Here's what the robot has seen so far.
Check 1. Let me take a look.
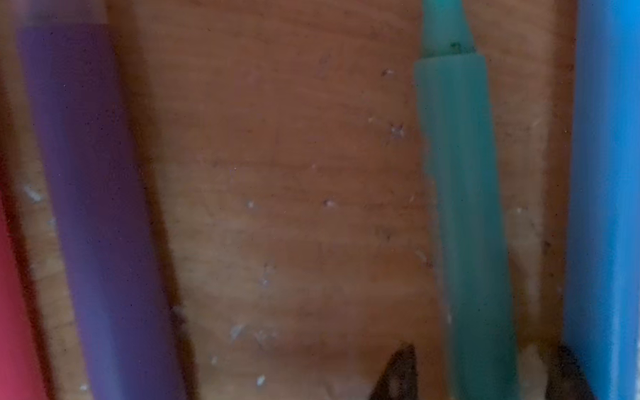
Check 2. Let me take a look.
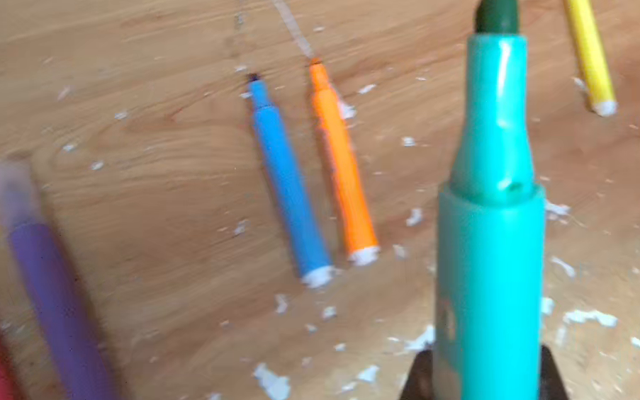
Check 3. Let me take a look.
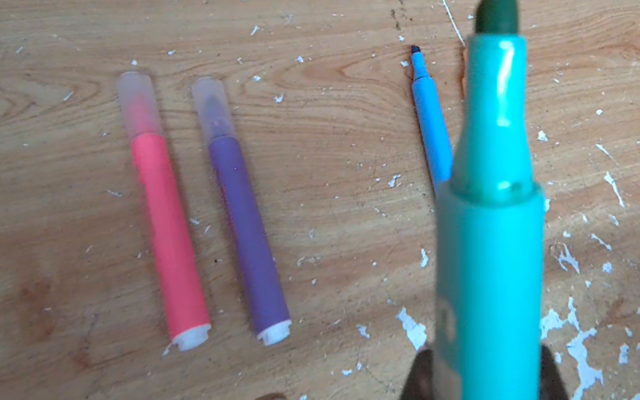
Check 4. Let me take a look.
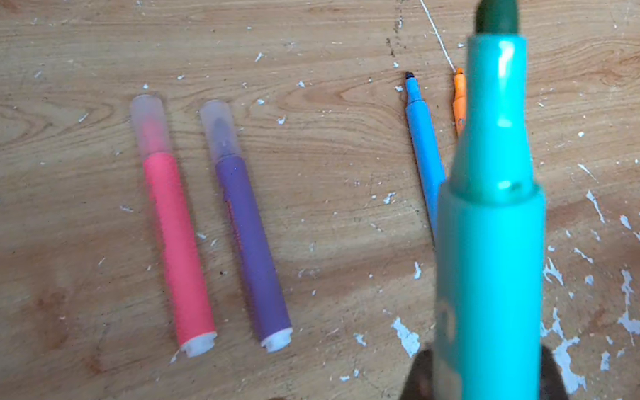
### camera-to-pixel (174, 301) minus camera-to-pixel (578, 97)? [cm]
-5.3 centimeters

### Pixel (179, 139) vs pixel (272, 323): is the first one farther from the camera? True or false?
true

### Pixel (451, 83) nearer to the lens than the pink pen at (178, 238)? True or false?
false

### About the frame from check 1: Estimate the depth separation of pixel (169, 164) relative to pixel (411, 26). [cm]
2.5 centimeters

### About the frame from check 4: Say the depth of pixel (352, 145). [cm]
31.2 centimeters

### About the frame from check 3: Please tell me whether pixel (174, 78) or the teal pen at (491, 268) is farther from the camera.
pixel (174, 78)

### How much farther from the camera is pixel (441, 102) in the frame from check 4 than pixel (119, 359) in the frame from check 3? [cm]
6.1 centimeters

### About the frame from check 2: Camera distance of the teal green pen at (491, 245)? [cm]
5.9 centimeters

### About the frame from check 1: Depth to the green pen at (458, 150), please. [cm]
8.9 centimeters

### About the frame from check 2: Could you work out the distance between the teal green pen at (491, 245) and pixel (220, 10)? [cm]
31.0 centimeters

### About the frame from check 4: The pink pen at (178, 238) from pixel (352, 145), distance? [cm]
10.3 centimeters

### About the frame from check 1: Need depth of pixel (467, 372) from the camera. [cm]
9.8 centimeters

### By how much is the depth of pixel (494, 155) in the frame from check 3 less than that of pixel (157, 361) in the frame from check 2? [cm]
21.6 centimeters

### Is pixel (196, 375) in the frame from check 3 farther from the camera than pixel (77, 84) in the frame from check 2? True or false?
false

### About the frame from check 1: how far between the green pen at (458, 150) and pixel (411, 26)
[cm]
2.9 centimeters

